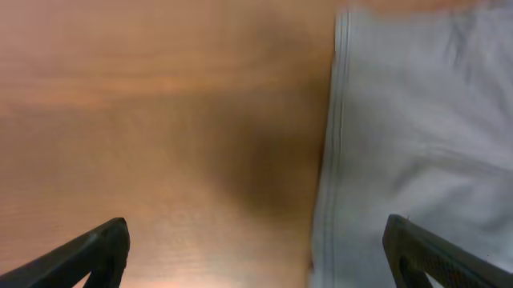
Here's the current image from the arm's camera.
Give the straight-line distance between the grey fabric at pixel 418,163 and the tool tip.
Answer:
My estimate: 20.4 centimeters.
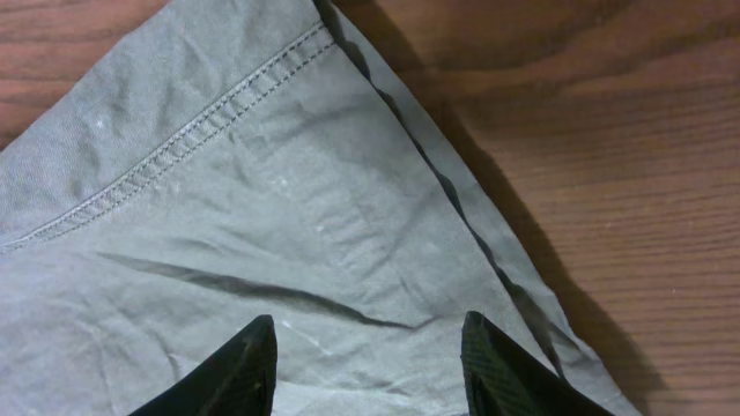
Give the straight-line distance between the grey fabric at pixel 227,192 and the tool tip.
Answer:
My estimate: 11.9 centimeters.
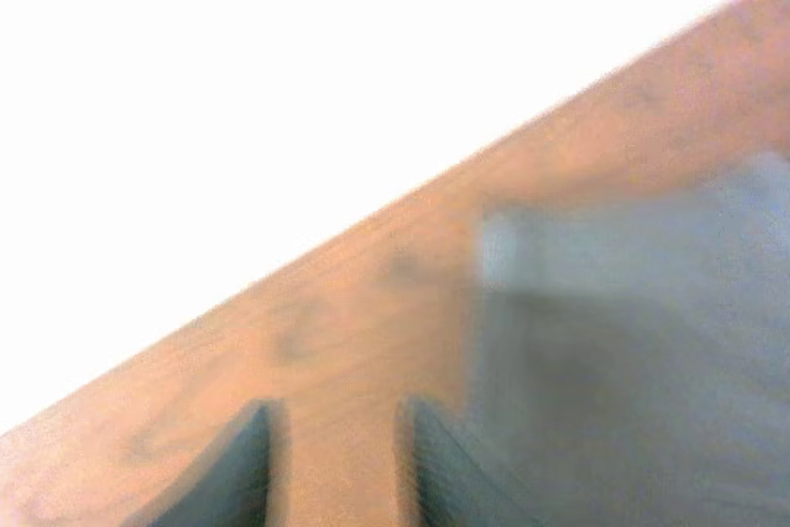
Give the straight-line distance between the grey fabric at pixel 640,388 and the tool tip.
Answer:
My estimate: 16.9 centimeters.
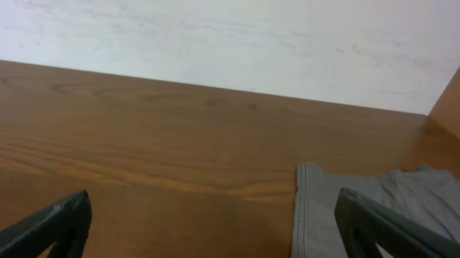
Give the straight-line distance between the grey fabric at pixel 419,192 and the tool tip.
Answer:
My estimate: 40.4 centimeters.
